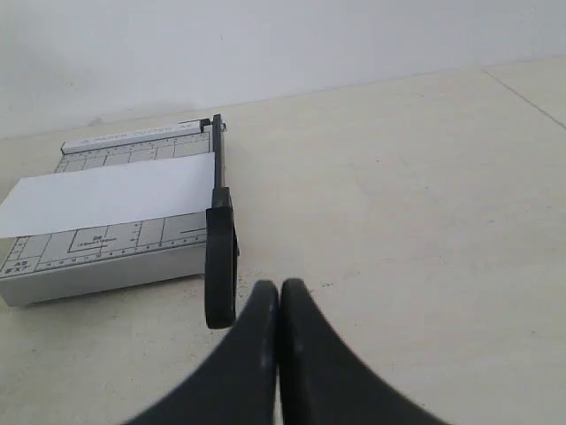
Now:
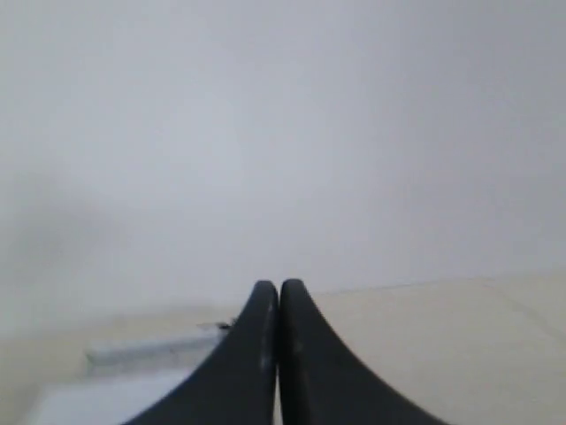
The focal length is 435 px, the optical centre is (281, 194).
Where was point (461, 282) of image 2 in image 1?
[453, 75]
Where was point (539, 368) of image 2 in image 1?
[525, 150]
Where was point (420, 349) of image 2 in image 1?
[405, 139]
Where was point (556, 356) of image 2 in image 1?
[544, 138]
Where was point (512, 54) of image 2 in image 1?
out of view
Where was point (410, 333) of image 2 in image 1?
[396, 125]
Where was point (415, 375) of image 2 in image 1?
[398, 162]
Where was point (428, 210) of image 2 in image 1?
out of view
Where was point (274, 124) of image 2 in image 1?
out of view
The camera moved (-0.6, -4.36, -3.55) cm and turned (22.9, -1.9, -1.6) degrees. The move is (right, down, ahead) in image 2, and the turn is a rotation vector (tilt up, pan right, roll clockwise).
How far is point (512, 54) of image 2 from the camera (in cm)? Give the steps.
In image 1: out of view, so can't triangulate
Estimated depth ≈ 62.0 cm
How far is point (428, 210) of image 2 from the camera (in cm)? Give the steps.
In image 1: out of view, so can't triangulate
Estimated depth ≈ 68.0 cm
